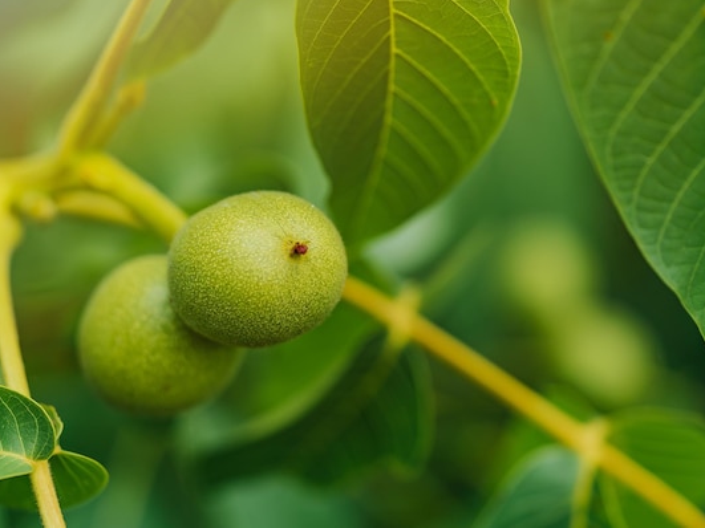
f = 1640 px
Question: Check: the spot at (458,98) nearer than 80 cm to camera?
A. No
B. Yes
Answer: B

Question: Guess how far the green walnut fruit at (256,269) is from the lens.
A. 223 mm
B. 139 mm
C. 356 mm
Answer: C

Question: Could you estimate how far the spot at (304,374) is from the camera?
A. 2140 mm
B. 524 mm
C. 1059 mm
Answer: B

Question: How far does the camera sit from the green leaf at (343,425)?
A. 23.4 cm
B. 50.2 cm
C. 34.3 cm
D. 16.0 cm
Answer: B

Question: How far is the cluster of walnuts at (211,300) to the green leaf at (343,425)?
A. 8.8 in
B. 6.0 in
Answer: B

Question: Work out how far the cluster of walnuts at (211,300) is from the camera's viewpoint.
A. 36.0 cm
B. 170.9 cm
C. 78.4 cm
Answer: A

